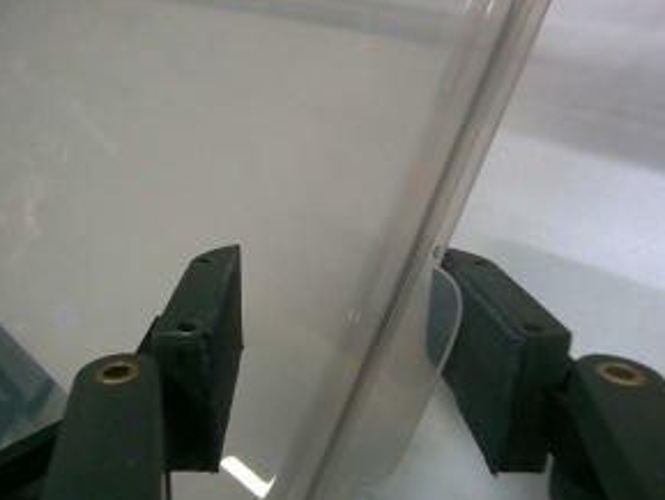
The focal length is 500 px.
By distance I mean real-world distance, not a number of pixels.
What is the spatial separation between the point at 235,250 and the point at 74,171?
4.64 inches

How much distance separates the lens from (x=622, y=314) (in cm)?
10.4

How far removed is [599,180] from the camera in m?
0.115

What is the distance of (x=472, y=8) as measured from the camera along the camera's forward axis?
14.5cm

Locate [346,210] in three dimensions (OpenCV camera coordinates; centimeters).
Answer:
(0.3, -1.0, 13.4)

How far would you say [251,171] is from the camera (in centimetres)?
15.1

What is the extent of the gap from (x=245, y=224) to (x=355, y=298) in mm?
42

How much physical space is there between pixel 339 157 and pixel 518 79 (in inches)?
1.96

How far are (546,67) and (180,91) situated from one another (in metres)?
0.118

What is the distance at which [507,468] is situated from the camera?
3.06 inches

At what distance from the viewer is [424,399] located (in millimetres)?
109

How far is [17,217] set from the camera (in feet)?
0.604

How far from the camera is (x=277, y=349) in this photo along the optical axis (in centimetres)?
12.6

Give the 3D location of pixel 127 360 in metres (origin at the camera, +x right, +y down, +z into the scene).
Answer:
(-0.029, 0.016, 0.069)

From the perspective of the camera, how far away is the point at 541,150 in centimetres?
12.2

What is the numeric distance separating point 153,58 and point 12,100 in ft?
0.264

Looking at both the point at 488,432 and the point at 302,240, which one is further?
the point at 302,240

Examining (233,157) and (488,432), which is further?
(233,157)

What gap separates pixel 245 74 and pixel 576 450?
0.476ft

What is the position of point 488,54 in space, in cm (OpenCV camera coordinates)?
(4.1, -5.2, 13.7)

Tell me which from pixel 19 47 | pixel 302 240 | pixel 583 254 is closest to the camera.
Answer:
pixel 583 254

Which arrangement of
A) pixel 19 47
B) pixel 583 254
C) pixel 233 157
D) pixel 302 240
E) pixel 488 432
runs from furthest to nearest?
pixel 19 47, pixel 233 157, pixel 302 240, pixel 583 254, pixel 488 432

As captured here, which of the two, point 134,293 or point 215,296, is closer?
point 215,296
